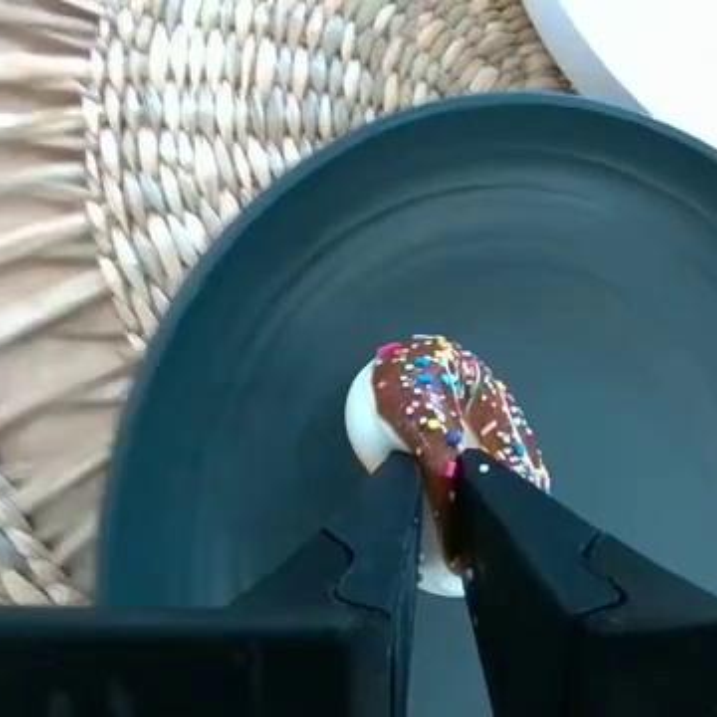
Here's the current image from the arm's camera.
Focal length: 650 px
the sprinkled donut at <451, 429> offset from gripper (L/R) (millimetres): right by 5
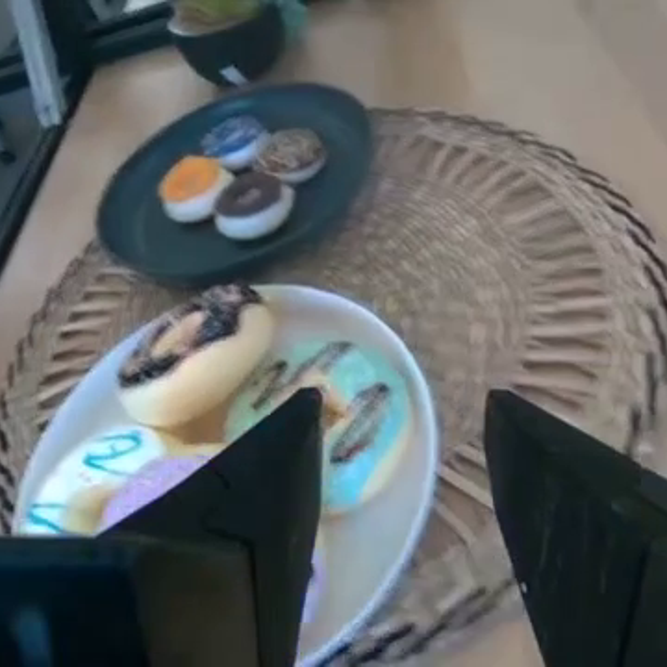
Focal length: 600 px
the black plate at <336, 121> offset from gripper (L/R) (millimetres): left by 16
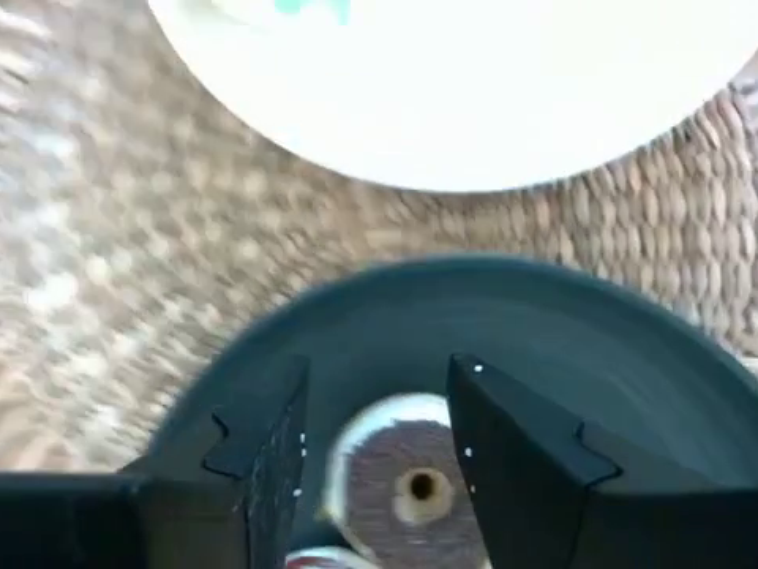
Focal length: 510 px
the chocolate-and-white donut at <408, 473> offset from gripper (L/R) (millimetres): right by 11
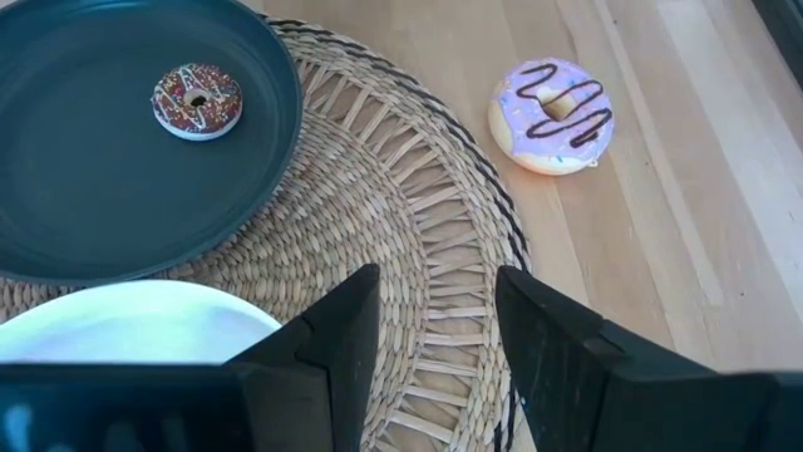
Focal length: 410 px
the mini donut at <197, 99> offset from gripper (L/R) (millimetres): left by 129
